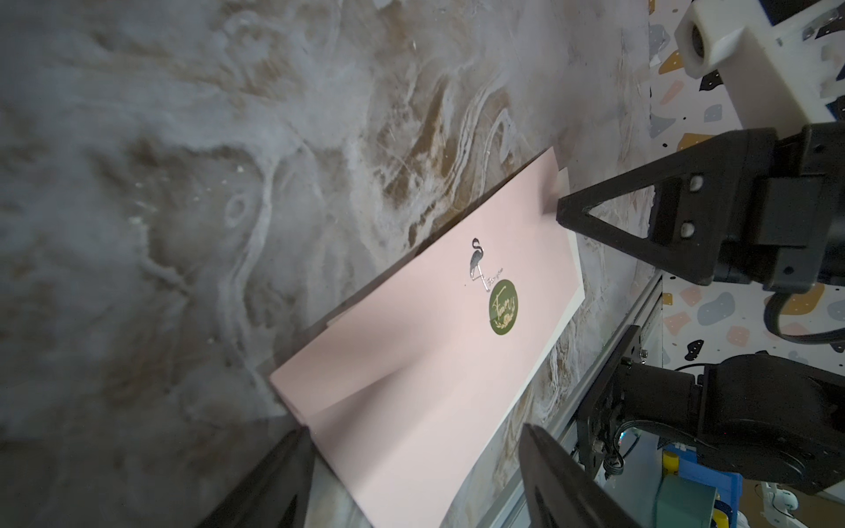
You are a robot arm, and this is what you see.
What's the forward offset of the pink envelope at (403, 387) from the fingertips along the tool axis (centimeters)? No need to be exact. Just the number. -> 3
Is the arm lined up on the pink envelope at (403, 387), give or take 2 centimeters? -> Yes.
